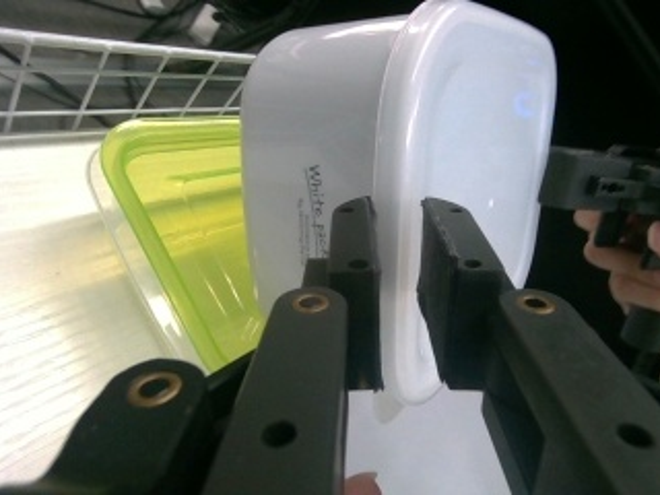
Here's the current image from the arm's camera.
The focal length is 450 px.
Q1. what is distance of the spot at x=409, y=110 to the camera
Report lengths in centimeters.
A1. 11.2 centimeters.

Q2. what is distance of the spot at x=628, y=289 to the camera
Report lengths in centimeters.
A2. 24.1 centimeters.

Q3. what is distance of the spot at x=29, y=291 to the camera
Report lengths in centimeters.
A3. 22.9 centimeters.

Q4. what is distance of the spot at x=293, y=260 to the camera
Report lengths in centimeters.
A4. 18.2 centimeters.

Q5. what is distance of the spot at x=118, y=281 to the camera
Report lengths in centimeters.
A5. 25.9 centimeters.

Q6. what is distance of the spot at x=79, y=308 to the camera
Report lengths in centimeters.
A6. 24.0 centimeters.

